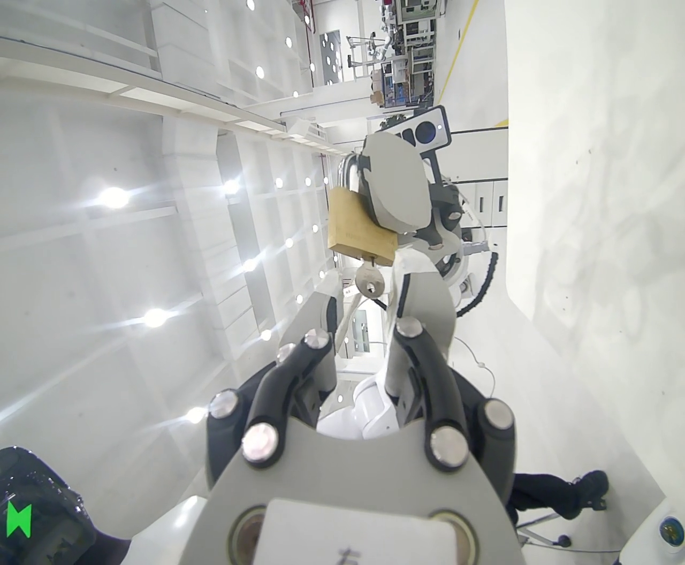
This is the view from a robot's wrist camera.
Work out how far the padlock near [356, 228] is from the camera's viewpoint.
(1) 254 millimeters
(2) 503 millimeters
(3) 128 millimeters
3
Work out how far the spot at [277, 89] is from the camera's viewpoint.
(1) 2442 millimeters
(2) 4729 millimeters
2
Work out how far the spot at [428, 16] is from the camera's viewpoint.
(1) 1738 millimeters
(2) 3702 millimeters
2
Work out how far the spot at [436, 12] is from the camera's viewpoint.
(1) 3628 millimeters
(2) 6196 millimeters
1
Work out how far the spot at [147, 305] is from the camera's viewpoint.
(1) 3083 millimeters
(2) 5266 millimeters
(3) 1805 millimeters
1
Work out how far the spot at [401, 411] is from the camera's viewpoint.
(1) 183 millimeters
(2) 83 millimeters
2
